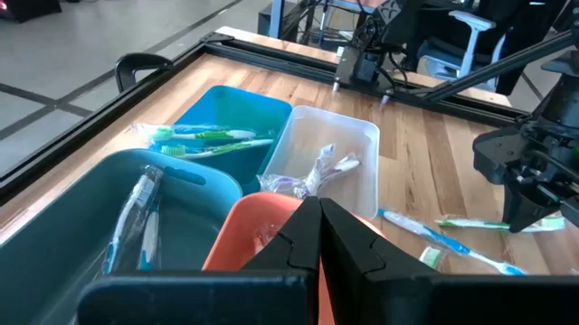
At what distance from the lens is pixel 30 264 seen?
23.0cm

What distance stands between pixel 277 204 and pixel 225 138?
163mm

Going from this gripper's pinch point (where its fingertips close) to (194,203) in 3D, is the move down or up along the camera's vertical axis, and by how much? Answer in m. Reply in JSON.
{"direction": "down", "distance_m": 0.024}

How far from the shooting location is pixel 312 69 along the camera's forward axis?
0.650 metres

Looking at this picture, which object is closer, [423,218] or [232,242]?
[232,242]

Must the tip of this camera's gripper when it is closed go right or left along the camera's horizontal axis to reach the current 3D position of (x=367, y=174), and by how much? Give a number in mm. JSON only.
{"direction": "right", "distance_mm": 93}

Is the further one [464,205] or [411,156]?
[411,156]

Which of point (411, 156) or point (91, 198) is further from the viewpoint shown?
point (411, 156)

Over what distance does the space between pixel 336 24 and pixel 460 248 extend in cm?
281.7

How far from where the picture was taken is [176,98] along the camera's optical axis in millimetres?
516

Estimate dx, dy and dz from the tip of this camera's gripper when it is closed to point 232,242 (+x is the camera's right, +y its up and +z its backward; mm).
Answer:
(-62, -50, -150)

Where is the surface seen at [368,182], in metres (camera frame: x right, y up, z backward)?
(0.100, -0.023, -0.380)

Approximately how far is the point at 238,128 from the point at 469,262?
349 mm

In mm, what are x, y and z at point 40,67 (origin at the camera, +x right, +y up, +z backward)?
(-1811, 705, -2091)

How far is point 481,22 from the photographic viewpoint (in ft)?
5.284

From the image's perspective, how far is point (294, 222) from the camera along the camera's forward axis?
0.083 m

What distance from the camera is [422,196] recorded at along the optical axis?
42.4 centimetres

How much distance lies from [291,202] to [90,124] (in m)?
0.331

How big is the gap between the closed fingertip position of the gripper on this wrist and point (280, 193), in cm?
17.7

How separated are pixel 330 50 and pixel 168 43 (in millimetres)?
1479

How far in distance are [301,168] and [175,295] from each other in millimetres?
400

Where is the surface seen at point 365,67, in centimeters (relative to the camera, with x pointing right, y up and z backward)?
(15.1, 20.0, -59.9)

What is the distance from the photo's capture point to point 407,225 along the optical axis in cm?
37.1

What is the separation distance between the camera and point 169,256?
295mm

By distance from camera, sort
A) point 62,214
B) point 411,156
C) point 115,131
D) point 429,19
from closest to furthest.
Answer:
point 62,214 < point 115,131 < point 411,156 < point 429,19

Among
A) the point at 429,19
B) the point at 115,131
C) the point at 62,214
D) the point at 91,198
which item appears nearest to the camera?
the point at 62,214

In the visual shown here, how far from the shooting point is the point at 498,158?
32.3 centimetres
